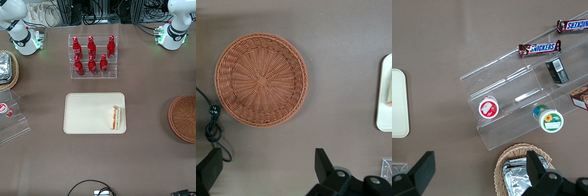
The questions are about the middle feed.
Q: Does the basket located at (x=261, y=80) lie closer than 50 centimetres to the tips of the claw?
A: Yes
